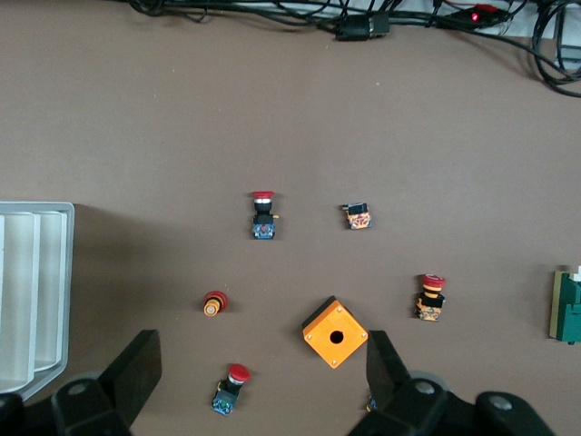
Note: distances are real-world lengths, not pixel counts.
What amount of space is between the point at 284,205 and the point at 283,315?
18.9 cm

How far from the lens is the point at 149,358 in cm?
13.9

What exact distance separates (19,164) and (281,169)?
0.432 m

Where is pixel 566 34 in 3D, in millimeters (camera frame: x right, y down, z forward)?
(469, -322, 602)

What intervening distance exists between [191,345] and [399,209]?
42.9 cm

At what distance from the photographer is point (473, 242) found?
0.616 m

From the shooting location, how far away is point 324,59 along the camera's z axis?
1.924ft

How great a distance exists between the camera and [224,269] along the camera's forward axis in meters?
0.599

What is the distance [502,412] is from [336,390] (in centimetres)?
58.0

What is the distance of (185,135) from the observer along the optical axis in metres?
0.584

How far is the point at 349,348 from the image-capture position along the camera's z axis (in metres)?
0.552

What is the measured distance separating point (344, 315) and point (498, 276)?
0.299 metres

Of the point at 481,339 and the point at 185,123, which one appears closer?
the point at 185,123

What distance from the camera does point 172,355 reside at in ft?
1.976

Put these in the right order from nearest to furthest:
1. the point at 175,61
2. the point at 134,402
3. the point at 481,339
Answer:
the point at 134,402, the point at 175,61, the point at 481,339

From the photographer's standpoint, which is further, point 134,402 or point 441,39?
point 441,39

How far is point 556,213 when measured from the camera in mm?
619

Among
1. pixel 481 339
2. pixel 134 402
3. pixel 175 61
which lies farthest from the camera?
pixel 481 339

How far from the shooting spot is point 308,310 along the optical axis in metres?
0.609

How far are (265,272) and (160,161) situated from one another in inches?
10.12

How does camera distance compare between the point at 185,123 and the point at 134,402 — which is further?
the point at 185,123

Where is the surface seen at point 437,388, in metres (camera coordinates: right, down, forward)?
(0.044, 0.050, 0.106)

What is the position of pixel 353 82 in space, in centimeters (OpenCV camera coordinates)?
(10.2, -23.6, 59.1)
